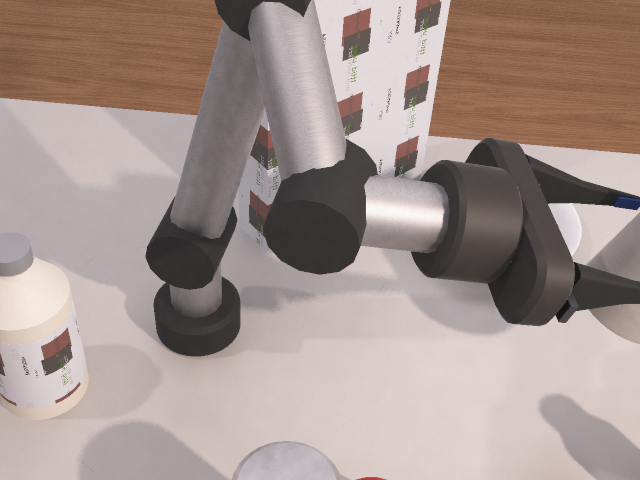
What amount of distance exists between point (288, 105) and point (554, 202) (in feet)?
0.69

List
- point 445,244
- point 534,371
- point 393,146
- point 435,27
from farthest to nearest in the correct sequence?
1. point 393,146
2. point 435,27
3. point 534,371
4. point 445,244

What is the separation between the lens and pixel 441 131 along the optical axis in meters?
2.41

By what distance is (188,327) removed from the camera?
0.70 metres

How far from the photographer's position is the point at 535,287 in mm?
490

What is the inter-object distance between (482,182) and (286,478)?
0.20m

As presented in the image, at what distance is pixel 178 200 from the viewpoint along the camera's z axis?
636mm

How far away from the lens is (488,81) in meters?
2.61

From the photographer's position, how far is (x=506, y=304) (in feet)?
1.69

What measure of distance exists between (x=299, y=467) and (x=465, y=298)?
32.0cm

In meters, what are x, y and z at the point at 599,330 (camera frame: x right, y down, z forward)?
(0.245, 0.079, 0.769)

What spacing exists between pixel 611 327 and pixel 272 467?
251 millimetres

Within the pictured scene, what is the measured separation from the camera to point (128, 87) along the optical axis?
8.178 feet

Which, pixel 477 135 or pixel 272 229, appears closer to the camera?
pixel 272 229

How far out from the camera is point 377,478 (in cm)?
59.5

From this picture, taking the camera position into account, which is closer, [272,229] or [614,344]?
[272,229]

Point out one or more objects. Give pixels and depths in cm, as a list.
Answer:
- bottle (37, 335): 61.2 cm

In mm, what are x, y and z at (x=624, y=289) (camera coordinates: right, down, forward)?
(182, 30, 525)
